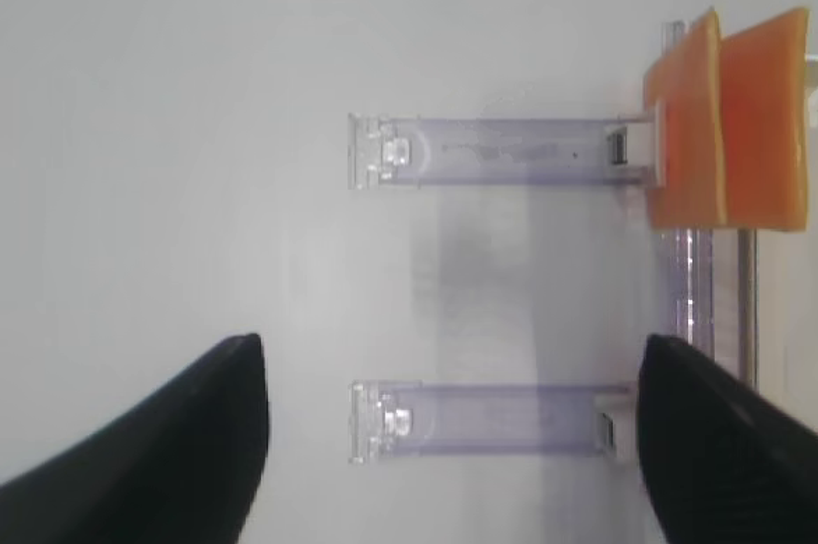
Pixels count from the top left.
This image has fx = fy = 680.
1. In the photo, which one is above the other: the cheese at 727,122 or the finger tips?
the cheese at 727,122
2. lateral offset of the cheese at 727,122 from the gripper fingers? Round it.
12 cm to the right
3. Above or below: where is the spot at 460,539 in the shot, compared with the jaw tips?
below
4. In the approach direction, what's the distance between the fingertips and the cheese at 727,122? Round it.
18 cm
